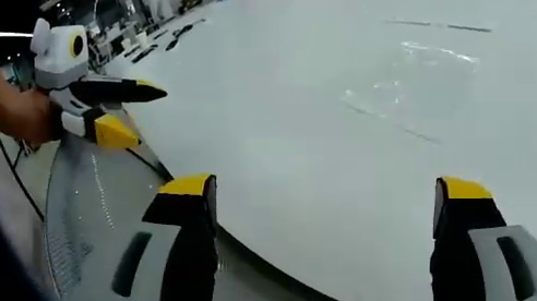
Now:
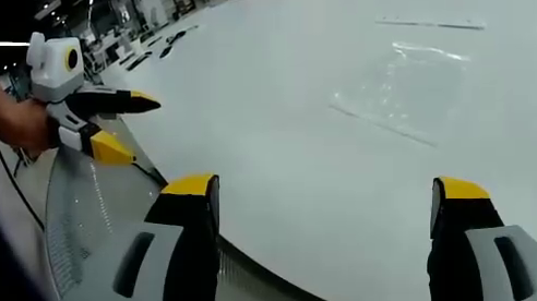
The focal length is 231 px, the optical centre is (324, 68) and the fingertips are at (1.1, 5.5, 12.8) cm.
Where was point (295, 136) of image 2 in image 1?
[300, 132]
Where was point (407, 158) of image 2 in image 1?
[412, 156]
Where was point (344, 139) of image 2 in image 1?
[350, 135]
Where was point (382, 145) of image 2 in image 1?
[388, 142]
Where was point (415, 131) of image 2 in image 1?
[421, 129]
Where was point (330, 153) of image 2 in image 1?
[335, 149]
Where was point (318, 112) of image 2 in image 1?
[324, 108]
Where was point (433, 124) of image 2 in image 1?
[440, 123]
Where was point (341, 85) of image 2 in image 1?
[348, 82]
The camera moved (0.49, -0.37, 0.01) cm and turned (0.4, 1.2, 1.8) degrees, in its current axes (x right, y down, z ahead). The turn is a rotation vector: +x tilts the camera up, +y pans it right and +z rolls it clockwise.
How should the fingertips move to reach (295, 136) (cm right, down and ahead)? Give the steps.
In image 1: (300, 132)
Lens distortion: small
Without the rotation = (300, 132) rotated by (-0.4, -1.2, -1.8) degrees = (297, 135)
Shift in x = 297 - 295 = 2 px, too small to triangulate
Depth by eye ≈ 30.0 cm
Right of the camera ≈ -3.9 cm
Down from the camera ≈ 9.2 cm
From the fingertips = (right, down, depth) - fingertips = (-3.9, 9.2, 30.0) - (1.1, 5.5, 12.8) = (-5.0, 3.7, 17.2) cm
Would closing now pinch that exact spot? no
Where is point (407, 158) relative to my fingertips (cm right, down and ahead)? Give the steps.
In image 1: (412, 156)
Lens distortion: too large to triangulate
Depth by eye ≈ 23.4 cm
Right of the camera ≈ 9.4 cm
Down from the camera ≈ 10.2 cm
From the fingertips = (right, down, depth) - fingertips = (9.4, 10.2, 23.4) - (1.1, 5.5, 12.8) = (8.3, 4.7, 10.6) cm
Would closing now pinch that exact spot? no
